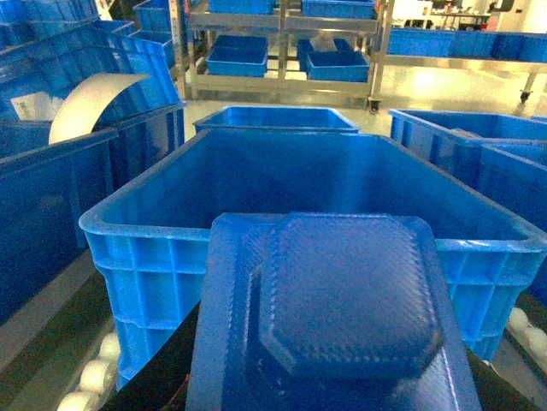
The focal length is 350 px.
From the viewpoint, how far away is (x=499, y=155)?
518 mm

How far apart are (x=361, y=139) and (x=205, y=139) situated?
267 millimetres

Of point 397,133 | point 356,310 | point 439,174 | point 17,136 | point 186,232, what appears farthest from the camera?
point 397,133

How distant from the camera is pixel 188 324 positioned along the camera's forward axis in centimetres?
6.7

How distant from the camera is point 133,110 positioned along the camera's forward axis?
26.97 inches

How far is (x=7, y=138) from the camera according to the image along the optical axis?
581 millimetres

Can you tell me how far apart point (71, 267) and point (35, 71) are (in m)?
0.382

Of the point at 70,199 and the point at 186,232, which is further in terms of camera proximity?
the point at 70,199

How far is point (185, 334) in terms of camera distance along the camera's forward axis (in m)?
0.066

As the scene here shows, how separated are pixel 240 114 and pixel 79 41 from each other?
489mm

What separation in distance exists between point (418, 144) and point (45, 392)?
80.6 cm

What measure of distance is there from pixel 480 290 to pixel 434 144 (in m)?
0.556

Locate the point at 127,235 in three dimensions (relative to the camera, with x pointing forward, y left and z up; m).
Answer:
(0.212, 0.094, -0.013)

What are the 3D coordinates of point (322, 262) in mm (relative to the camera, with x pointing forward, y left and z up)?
(64, -8, -9)

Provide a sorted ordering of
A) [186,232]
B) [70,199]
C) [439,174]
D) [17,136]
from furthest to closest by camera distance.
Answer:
[17,136] → [70,199] → [439,174] → [186,232]

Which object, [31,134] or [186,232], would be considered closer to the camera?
[186,232]

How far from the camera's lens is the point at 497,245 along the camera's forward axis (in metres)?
0.220

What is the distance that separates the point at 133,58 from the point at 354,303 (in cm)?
83.8

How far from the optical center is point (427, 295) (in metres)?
0.063

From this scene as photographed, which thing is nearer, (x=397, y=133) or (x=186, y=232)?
(x=186, y=232)

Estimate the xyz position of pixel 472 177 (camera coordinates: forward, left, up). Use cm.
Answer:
(60.1, -33.2, 6.4)

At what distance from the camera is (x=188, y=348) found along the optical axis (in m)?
0.065

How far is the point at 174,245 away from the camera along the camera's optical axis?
21.9 cm
